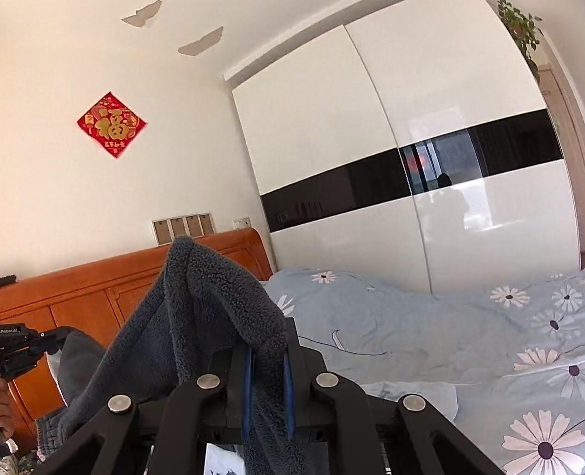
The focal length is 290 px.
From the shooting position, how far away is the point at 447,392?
519mm

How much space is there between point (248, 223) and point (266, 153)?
1.789 ft

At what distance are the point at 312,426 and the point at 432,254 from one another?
170.5cm

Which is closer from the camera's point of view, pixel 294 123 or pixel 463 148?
pixel 463 148

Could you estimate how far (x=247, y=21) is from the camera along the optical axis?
5.386 feet

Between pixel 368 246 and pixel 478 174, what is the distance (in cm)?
83.3

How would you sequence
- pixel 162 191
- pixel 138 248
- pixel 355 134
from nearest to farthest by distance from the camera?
pixel 138 248, pixel 162 191, pixel 355 134

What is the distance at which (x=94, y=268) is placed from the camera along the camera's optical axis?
982 millimetres

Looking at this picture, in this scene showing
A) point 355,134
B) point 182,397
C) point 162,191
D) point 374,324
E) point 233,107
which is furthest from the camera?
point 233,107

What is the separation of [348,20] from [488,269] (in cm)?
195.7

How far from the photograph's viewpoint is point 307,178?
1939 mm

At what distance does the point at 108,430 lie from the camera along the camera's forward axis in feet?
0.16

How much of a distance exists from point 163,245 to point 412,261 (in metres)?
1.42

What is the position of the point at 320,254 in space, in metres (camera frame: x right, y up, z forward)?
(0.193, -0.118, 1.967)

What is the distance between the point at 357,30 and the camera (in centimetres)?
153.4

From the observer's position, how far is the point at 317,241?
77.54 inches

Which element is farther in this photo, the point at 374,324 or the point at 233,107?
the point at 233,107

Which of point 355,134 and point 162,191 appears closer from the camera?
point 162,191

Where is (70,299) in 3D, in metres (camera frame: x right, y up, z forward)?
(-0.870, -0.237, 0.856)

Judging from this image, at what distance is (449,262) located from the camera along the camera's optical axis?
1.50m

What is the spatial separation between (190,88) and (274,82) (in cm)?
62.8

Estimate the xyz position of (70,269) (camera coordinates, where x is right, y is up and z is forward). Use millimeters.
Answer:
(-894, -121, 897)

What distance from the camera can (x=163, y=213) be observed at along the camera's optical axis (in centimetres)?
148.0
